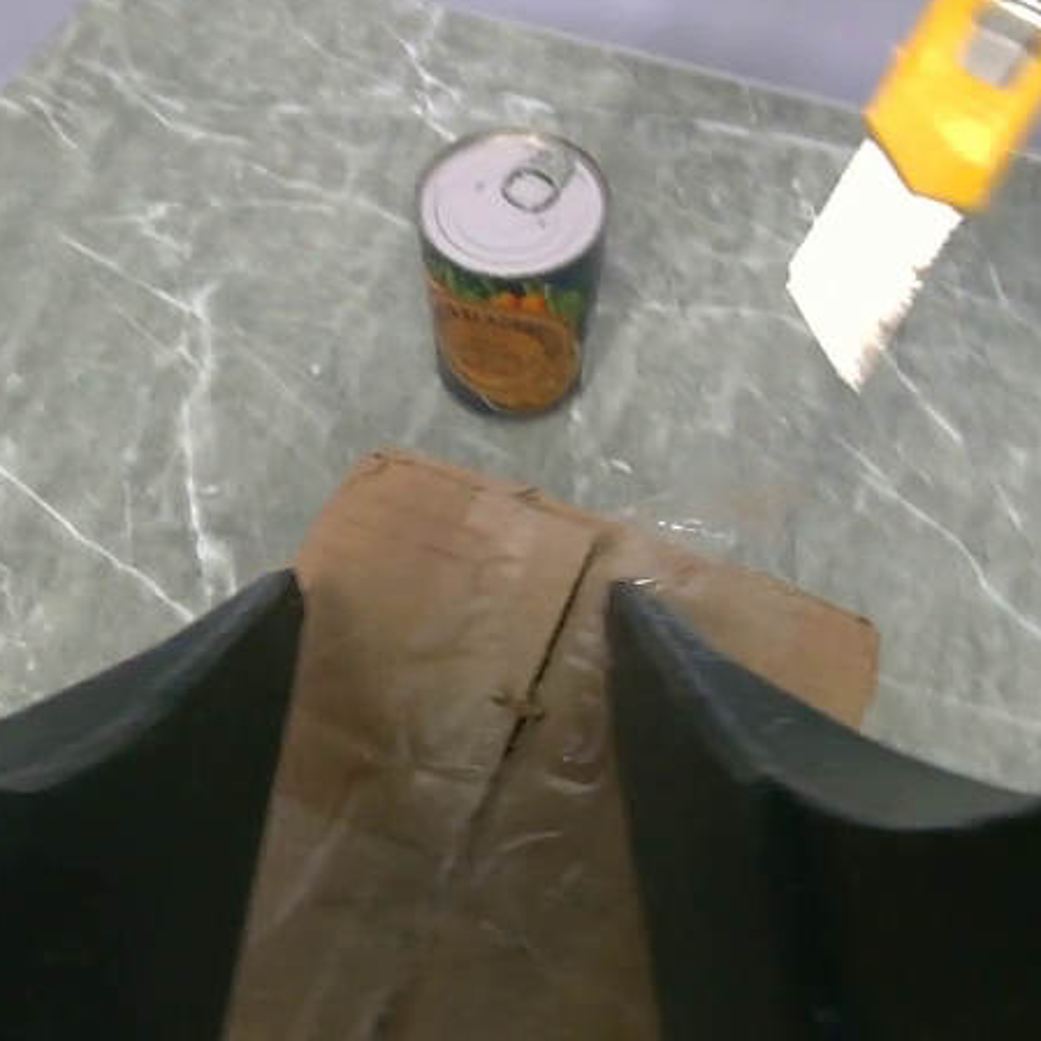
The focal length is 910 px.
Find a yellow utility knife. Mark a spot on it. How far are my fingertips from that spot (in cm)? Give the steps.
Where the fingertips would meet: pixel (450, 598), depth ≈ 14.9 cm
Yellow utility knife: pixel (1007, 31), depth ≈ 13.3 cm
Forward = object depth - fingertip depth = 13.3 - 14.9 = -1.6 cm
Right of the fingertips ≈ 8.3 cm
Down from the fingertips ≈ -8.6 cm
Distance = √(forward² + right² + down²) = √((-1.6)² + 8.3² + (-8.6)²) = 12.1 cm
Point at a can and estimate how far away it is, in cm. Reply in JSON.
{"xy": [513, 200], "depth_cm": 34.5}
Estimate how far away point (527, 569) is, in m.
0.15
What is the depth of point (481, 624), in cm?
15.1
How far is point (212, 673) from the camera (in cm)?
10.3
